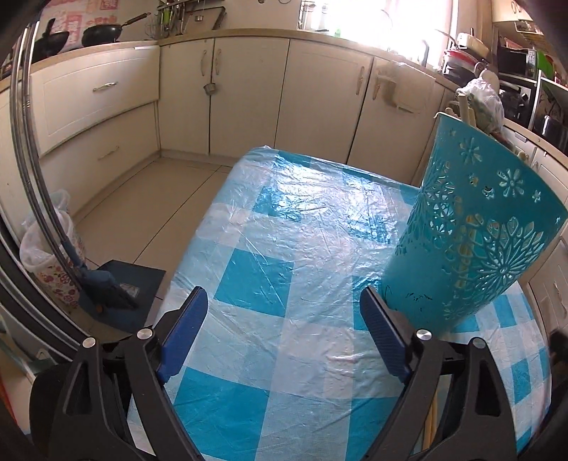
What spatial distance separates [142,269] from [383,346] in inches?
28.85

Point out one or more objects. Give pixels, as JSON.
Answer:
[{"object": "holder", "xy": [472, 227]}]

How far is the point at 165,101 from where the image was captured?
0.934 meters

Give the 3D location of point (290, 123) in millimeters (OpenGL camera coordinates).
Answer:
(37, 503, -942)

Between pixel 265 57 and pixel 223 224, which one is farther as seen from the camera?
pixel 265 57

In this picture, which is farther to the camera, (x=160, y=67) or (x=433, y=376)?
(x=160, y=67)

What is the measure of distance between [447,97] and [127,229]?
152.8 centimetres

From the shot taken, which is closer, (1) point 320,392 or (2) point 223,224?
(1) point 320,392

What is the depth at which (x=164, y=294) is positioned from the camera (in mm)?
564

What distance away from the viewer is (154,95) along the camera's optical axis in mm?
885

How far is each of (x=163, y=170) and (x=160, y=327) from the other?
4.117 feet

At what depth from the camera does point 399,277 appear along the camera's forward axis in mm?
157

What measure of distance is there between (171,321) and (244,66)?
3.506 ft

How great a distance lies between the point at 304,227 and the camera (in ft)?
0.757

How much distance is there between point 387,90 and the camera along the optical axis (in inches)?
27.67

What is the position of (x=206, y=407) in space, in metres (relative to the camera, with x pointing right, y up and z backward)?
(-0.046, -0.107, -0.092)

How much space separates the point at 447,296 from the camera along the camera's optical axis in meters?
0.114

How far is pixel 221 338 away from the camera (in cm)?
13.1
